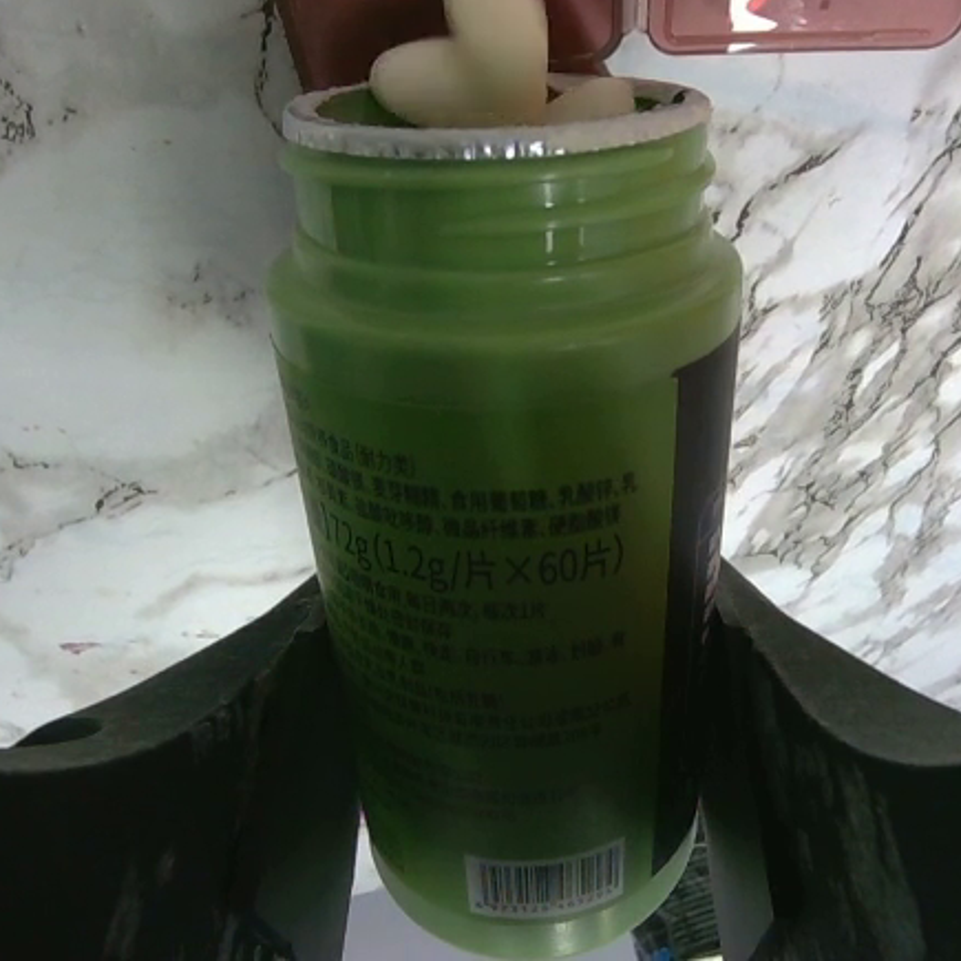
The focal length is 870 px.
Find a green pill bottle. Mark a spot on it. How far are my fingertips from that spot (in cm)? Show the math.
Where the fingertips would meet: pixel (533, 550), depth ≈ 14.9 cm
Green pill bottle: pixel (507, 303), depth ≈ 7.2 cm
Ahead = object depth - fingertip depth = 7.2 - 14.9 = -7.7 cm
Right of the fingertips ≈ 0.1 cm
Down from the fingertips ≈ -3.0 cm
Straight-line distance = √(ahead² + right² + down²) = √((-7.7)² + 0.1² + (-3.0)²) = 8.3 cm
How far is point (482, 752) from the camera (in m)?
0.093
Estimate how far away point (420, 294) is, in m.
0.072
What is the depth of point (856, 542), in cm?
31.4
